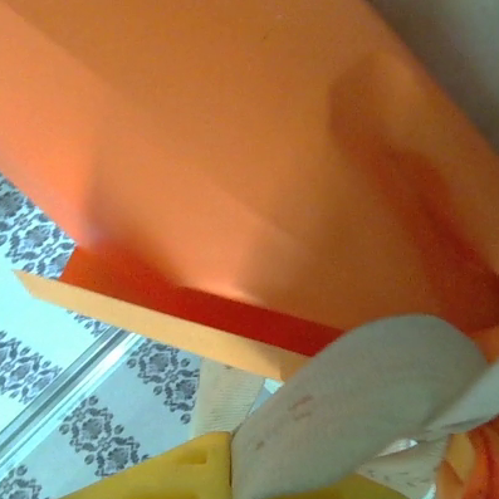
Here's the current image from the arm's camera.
the ribbon @ (362, 392) lateral side: Right
move to the paper @ (201, 153) in tool frame: 4 mm to the left, 57 mm up and 2 mm forward
